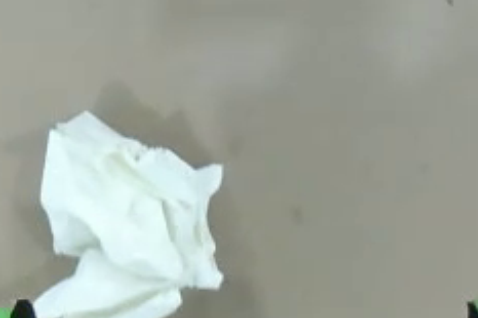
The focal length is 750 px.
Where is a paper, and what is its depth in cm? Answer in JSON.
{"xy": [126, 206], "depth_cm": 17.8}
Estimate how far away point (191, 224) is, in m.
0.18
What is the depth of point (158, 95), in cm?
19.7
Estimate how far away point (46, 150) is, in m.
0.20
